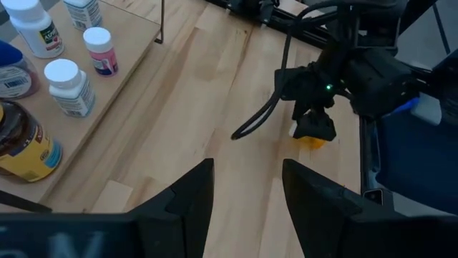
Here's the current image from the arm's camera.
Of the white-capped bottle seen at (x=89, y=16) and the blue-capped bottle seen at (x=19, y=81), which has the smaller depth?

Should be the blue-capped bottle.

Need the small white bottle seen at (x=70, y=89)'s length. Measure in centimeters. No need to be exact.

9 centimeters, roughly.

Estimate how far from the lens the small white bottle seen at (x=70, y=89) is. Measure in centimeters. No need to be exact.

I'd estimate 32 centimeters.

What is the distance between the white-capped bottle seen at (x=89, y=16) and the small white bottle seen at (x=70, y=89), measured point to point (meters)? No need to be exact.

0.19 meters or so.

